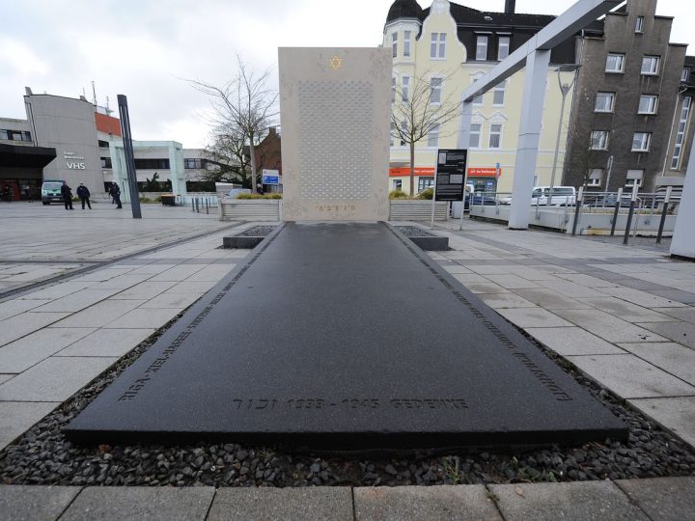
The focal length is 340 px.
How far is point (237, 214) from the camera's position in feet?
45.8

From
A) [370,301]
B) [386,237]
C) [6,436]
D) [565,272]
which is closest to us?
[6,436]

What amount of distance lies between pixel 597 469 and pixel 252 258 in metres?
4.59

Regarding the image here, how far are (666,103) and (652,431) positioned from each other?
3752cm

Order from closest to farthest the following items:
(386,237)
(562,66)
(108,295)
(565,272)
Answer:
1. (108,295)
2. (565,272)
3. (386,237)
4. (562,66)

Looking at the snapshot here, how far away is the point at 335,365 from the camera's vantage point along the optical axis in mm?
2104

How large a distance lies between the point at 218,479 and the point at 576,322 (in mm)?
3255

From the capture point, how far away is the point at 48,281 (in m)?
4.51

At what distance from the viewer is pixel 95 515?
3.93 ft

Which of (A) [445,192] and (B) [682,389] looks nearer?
(B) [682,389]

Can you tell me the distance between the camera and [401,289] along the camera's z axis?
364cm

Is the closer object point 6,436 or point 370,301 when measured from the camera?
point 6,436

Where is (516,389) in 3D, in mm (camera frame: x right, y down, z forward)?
(933, 712, 1888)

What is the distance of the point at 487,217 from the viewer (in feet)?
49.9

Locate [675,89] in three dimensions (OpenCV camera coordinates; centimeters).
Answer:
(2596, -1356, 2726)

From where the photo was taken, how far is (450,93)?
27.3 m

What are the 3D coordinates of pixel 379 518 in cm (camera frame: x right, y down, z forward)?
(11, 91, 121)

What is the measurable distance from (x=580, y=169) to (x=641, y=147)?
5697 millimetres

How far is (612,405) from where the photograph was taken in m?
1.93

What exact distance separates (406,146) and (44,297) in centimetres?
2677

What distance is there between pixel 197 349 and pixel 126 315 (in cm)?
151

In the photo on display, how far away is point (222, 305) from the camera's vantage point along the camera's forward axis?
3.18 metres

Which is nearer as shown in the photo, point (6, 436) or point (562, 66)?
point (6, 436)
